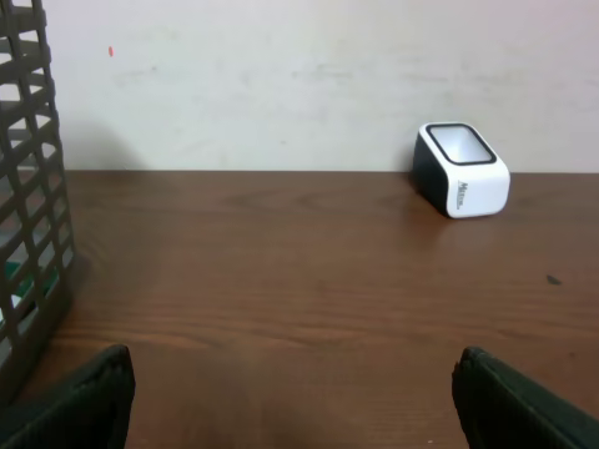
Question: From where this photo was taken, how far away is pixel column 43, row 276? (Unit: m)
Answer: Approximately 0.30 m.

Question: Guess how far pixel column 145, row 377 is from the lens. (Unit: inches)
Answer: About 11 in.

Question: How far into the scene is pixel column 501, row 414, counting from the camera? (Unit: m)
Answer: Looks like 0.08 m.

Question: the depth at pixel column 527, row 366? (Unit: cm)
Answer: It's about 31 cm away.

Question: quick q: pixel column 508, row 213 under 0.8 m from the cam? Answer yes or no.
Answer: Yes

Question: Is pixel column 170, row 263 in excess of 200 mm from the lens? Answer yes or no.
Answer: Yes

